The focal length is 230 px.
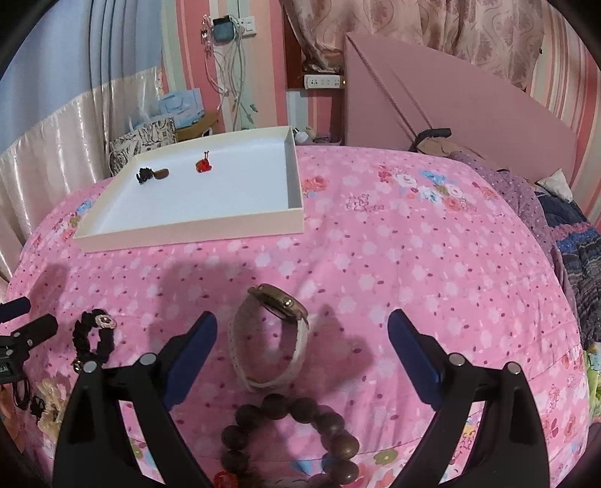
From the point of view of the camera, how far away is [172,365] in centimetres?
6.5

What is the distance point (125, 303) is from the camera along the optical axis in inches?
7.25

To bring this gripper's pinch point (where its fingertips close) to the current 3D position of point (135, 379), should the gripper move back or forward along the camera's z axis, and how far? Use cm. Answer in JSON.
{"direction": "back", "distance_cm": 7.6}

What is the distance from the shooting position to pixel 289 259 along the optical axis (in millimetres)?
221

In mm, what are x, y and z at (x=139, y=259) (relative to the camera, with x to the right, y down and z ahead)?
(-191, 16, 224)

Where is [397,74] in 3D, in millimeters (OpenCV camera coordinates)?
(369, -660, 654)

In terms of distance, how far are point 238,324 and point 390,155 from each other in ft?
1.15

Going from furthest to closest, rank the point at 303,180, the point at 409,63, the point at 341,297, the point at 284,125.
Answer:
the point at 284,125 > the point at 409,63 > the point at 303,180 > the point at 341,297

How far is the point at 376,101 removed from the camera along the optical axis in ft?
2.38

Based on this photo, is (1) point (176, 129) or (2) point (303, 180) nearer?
(2) point (303, 180)

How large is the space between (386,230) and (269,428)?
21.3cm

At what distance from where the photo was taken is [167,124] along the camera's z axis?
1.862 feet

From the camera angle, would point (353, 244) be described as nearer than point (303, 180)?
Yes

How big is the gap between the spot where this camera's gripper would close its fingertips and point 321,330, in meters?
0.05

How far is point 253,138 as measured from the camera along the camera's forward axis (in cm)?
38.0

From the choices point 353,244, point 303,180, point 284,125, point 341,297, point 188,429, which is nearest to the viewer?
point 188,429

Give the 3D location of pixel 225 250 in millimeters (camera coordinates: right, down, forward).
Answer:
(-78, 5, 230)

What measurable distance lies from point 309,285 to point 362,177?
0.589 feet

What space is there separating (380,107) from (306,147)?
58.9cm

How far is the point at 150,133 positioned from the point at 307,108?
0.65 m

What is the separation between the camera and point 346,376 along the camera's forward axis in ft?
0.48

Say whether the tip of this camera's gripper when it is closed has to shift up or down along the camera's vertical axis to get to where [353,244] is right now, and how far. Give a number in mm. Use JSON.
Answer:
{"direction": "up", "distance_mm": 38}

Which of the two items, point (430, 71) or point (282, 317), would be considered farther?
point (430, 71)

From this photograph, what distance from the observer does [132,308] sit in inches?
7.13

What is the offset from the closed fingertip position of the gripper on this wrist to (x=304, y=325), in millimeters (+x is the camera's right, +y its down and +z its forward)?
(1, 18, 23)

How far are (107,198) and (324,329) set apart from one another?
39.3 centimetres

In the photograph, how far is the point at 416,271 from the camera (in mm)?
198
